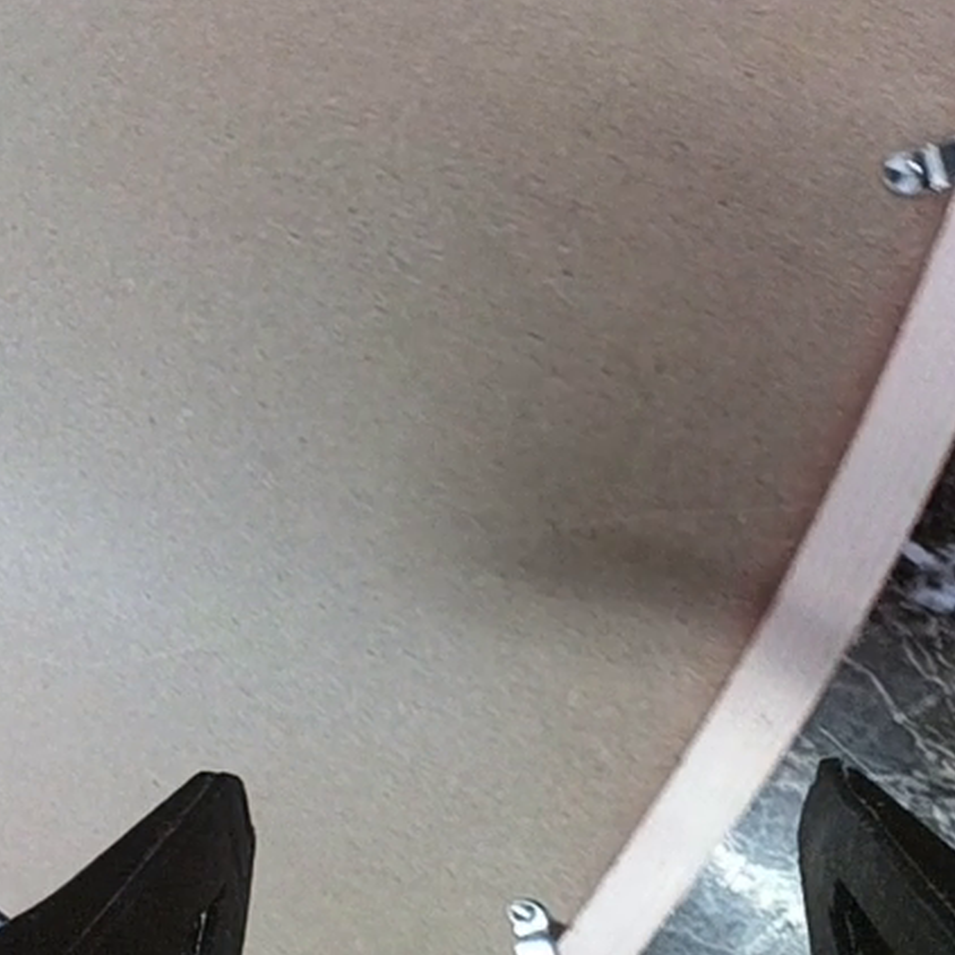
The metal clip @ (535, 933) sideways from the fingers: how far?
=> right by 0.2 centimetres
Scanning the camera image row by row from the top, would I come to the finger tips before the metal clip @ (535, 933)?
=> yes
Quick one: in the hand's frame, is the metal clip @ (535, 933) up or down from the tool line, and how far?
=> down by 7.6 centimetres
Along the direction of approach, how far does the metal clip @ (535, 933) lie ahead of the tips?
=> approx. 2.1 centimetres
